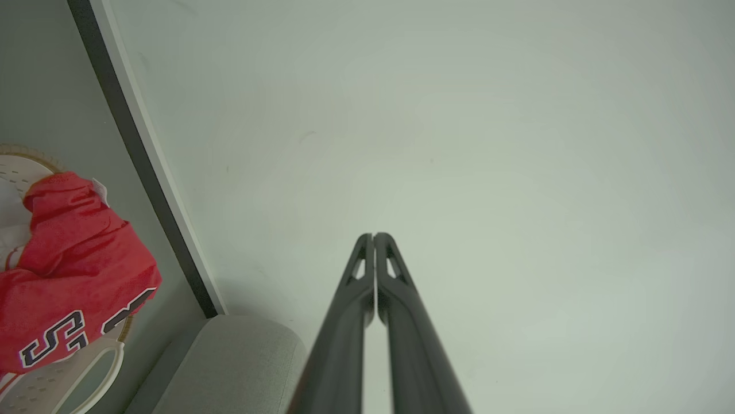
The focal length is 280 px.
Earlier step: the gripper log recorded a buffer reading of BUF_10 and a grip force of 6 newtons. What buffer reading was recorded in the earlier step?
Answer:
BUF_10
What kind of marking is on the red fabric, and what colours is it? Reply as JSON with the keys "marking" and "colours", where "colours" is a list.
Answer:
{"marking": "lettering", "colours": ["black", "white"]}
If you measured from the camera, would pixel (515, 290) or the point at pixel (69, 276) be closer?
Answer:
The point at pixel (69, 276)
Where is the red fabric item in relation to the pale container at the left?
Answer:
In it, hanging over its edge
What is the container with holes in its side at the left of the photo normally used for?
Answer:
It is normally used for holding things such as laundry.
